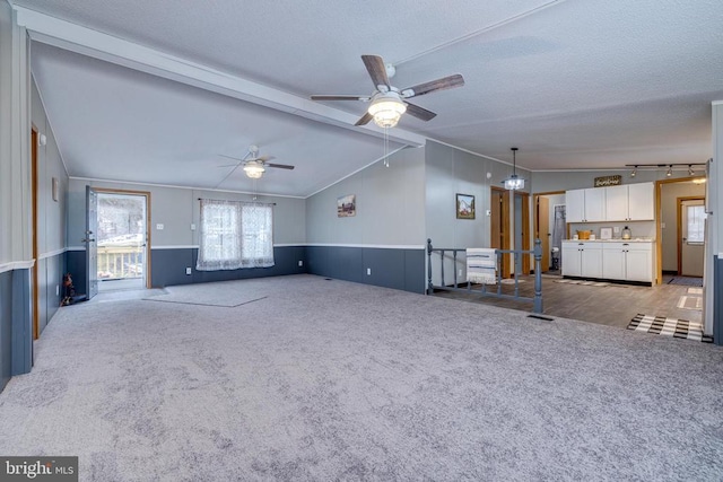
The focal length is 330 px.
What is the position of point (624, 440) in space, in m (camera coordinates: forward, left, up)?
(1.72, -1.36, -1.03)

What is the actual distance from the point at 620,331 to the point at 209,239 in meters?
7.55

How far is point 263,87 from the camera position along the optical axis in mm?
3764

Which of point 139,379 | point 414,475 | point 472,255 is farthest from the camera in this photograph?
point 472,255

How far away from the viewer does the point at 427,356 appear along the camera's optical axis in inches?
115

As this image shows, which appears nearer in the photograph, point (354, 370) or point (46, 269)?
point (354, 370)

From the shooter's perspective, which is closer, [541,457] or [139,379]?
[541,457]

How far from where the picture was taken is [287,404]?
6.88 ft

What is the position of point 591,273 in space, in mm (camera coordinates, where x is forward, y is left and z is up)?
(7363, -5093, -726)

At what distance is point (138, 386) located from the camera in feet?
7.73

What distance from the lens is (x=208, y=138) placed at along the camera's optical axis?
205 inches

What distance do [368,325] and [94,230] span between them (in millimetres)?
5440

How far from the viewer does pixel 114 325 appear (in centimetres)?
400

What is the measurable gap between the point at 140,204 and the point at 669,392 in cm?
1057

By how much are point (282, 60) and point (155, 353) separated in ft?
9.78

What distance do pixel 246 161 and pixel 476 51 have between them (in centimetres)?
385

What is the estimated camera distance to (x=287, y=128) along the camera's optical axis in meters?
5.16

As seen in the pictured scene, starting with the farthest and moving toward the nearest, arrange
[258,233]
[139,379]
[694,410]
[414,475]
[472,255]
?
[258,233], [472,255], [139,379], [694,410], [414,475]

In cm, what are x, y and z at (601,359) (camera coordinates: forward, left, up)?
(281, -203, -100)

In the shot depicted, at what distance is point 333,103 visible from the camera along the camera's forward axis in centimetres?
429

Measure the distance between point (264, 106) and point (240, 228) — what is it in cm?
432

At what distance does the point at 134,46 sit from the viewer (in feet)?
9.61

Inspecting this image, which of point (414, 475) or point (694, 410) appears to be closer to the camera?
point (414, 475)
